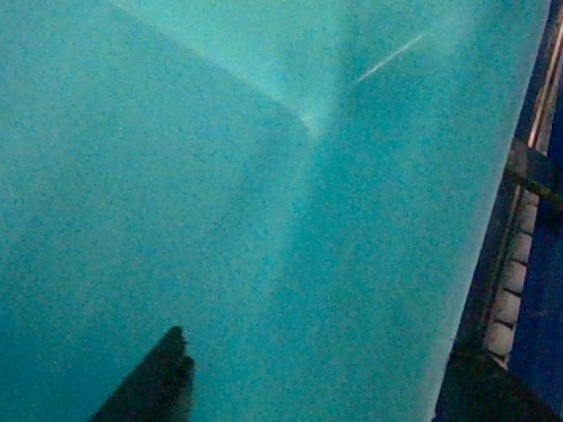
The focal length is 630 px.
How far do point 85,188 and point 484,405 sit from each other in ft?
0.433

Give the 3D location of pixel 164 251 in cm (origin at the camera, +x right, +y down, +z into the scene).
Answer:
(-3.5, 1.2, 18.7)

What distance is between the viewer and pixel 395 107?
0.183 m

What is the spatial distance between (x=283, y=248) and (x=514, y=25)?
0.091m

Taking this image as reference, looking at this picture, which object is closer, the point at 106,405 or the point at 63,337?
the point at 106,405

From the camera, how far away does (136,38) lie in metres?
0.196

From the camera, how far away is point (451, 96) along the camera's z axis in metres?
0.163

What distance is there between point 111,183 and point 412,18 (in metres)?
0.097

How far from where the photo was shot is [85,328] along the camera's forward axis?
0.575 feet

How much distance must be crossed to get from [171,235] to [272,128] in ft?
0.164

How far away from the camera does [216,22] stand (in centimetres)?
19.3

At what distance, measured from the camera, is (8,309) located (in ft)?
0.552

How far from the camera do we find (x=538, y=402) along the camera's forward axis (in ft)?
0.281

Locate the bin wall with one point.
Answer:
[377,285]

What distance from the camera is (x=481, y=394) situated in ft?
0.289

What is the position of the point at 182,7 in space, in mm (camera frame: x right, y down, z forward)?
(-30, -62, 191)

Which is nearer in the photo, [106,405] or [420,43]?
[106,405]
